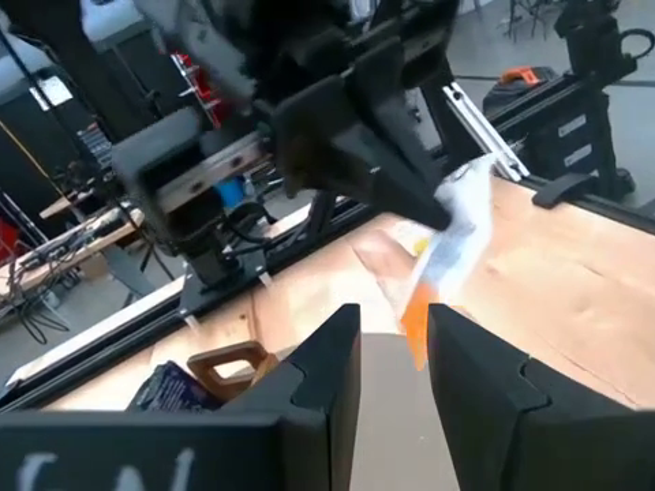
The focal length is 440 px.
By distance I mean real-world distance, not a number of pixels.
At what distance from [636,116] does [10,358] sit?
4.166 m

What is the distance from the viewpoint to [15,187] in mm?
4093

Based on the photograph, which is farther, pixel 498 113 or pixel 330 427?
pixel 498 113

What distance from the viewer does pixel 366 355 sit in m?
0.363

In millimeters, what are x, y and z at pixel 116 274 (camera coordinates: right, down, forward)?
(-976, 137, 2109)

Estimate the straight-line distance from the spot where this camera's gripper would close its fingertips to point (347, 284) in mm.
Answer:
369

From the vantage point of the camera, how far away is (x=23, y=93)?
399.1 cm

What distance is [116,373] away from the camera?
0.558 meters

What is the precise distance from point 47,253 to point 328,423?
85.27 inches

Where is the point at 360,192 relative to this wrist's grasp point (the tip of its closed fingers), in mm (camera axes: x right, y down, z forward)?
(-2, -44, 89)

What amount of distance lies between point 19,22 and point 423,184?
1.435ft

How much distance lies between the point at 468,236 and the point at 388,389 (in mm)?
195

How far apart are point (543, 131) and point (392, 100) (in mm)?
482

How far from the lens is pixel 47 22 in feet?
1.434

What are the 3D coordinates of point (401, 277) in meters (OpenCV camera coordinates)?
(0.074, 0.032, 0.437)

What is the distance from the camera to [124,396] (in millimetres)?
501

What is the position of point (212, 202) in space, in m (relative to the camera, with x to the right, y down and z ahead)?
(-0.053, -0.020, 0.207)

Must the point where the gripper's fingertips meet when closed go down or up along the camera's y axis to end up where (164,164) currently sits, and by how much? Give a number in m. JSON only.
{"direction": "up", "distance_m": 0.049}

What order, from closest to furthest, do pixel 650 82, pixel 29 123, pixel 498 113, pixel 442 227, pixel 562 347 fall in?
1. pixel 442 227
2. pixel 562 347
3. pixel 498 113
4. pixel 650 82
5. pixel 29 123

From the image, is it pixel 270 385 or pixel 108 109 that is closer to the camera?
pixel 270 385

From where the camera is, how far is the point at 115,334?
616 mm

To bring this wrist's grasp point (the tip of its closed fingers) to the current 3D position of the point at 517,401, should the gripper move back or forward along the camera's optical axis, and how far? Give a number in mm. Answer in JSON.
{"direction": "back", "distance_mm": 49}

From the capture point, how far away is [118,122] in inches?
18.83

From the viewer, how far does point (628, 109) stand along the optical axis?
2.262m

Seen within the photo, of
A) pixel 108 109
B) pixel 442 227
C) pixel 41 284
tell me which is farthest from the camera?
pixel 41 284

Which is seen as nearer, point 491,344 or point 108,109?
point 491,344

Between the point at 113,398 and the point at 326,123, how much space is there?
1.519ft
